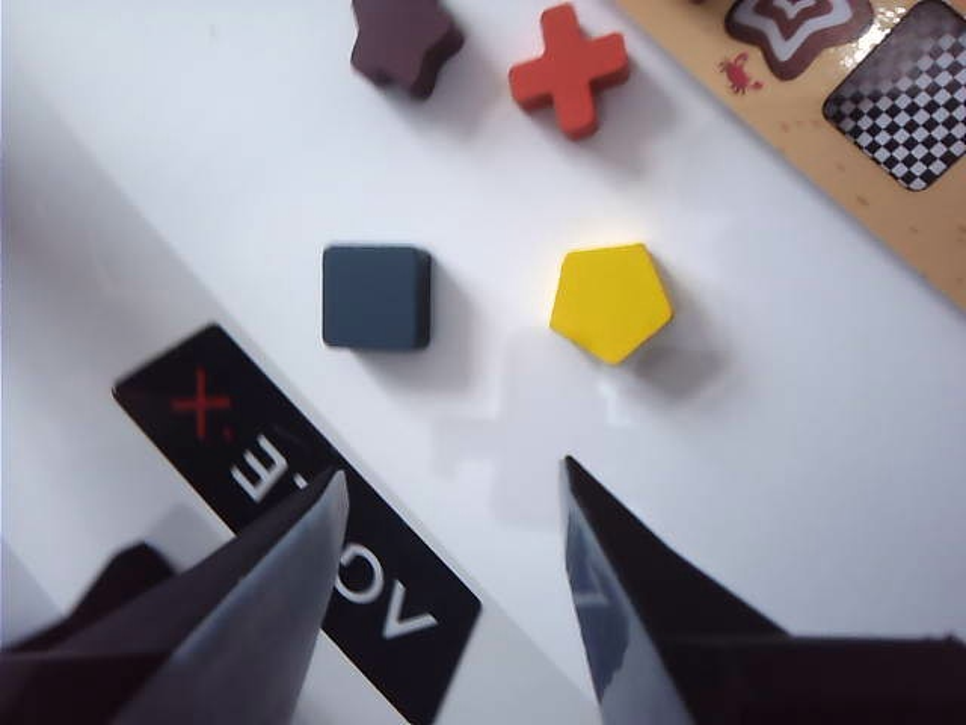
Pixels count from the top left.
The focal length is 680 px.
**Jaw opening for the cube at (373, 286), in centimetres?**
approximately 3.4 cm

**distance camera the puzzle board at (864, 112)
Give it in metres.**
approximately 0.181 m

